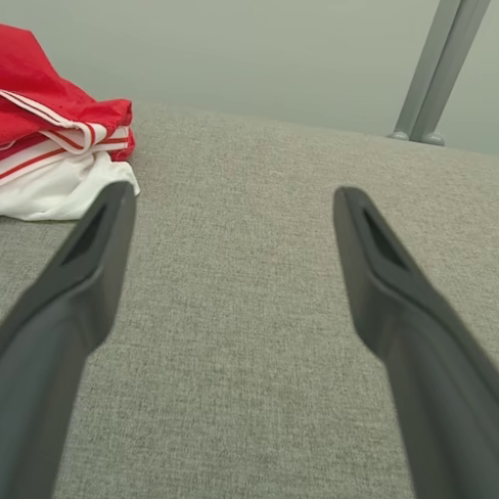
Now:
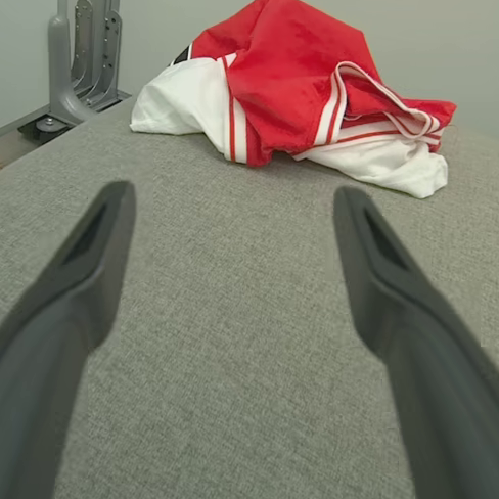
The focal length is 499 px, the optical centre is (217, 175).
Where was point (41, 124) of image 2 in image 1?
out of view
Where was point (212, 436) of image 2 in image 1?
out of view
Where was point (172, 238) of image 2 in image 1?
out of view
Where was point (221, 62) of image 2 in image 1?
out of view
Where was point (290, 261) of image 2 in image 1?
out of view
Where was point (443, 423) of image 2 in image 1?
on the gripper
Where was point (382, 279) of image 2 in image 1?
on the gripper
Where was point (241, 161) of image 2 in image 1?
out of view
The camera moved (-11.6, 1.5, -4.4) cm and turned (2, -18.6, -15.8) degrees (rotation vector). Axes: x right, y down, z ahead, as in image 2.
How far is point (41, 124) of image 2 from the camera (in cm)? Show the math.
In image 1: out of view, so can't triangulate
Depth ≈ 84.9 cm
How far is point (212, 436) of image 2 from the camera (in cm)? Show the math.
In image 1: out of view, so can't triangulate
Depth ≈ 19.6 cm
